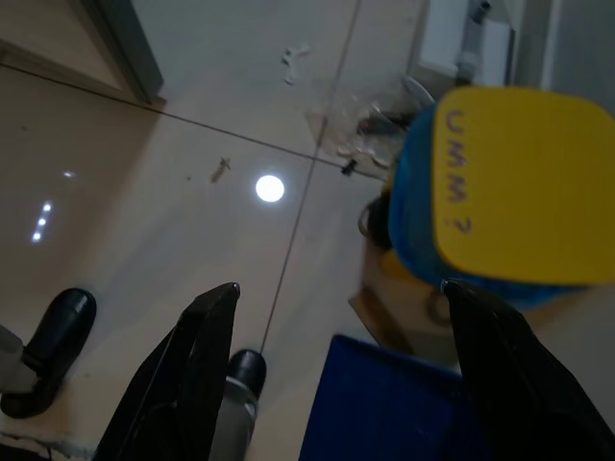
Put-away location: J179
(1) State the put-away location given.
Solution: The put-away location is J179.
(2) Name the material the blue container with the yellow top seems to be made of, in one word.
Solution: Plastic
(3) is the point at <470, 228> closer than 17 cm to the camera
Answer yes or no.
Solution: No
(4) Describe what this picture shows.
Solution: A dim, shiny tiled floor is seen from above, with dark gripper fingers at the bottom, a blue and yellow container on the right, a dark blue flat object below it and some small clutter scattered around.
